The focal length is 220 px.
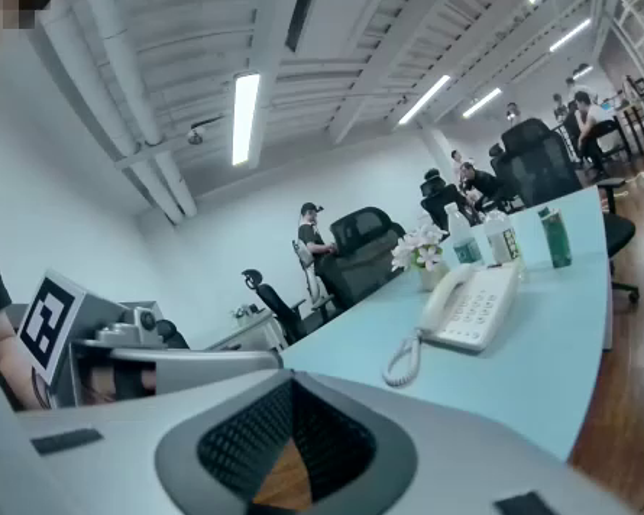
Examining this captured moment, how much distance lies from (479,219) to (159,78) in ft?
13.476

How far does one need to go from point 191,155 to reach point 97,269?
184.2 cm

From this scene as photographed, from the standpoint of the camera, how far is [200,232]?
281.0 centimetres

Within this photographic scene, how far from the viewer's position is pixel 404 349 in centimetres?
45.3

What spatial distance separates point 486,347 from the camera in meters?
0.327

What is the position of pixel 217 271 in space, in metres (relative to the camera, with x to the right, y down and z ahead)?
(-1.435, 0.191, 2.807)

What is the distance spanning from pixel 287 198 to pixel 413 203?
2.319 metres

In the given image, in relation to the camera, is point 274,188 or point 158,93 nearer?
point 158,93

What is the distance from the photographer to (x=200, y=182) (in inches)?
111.34

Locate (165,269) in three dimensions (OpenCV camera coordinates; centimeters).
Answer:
(-215.2, 17.0, 257.9)

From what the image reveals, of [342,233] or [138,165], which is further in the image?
[138,165]

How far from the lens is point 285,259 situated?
10.168 ft

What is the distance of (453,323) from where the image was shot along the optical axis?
399 mm

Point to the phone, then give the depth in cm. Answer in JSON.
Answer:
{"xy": [469, 304], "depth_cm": 40.2}

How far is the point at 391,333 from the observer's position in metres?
0.555

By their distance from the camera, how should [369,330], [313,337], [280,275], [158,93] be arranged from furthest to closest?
1. [280,275]
2. [158,93]
3. [313,337]
4. [369,330]

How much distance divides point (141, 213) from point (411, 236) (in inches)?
137.90

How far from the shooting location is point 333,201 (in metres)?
3.458
